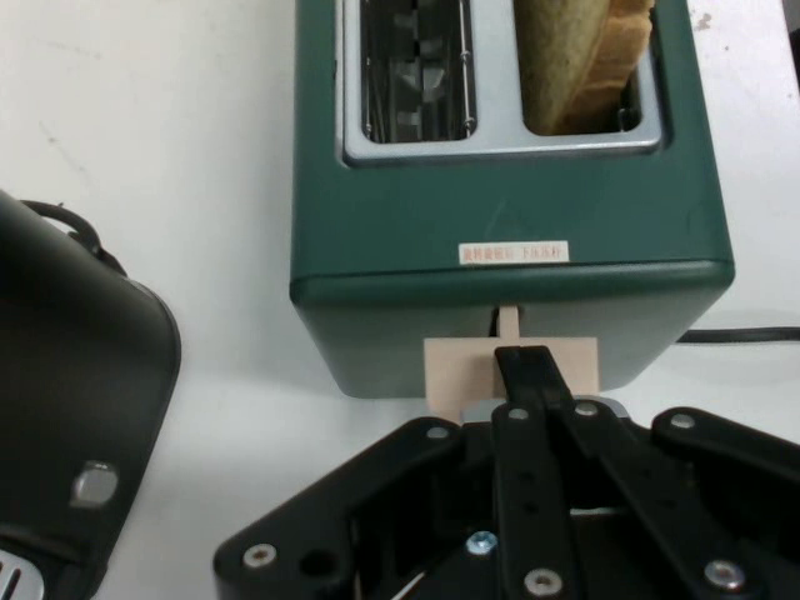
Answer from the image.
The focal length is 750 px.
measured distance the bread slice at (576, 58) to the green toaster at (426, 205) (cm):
6.9
